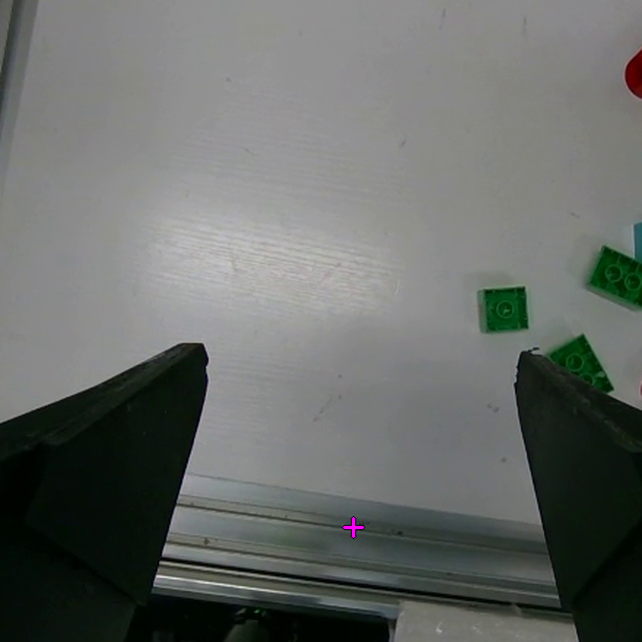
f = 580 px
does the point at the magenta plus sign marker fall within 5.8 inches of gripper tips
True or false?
False.
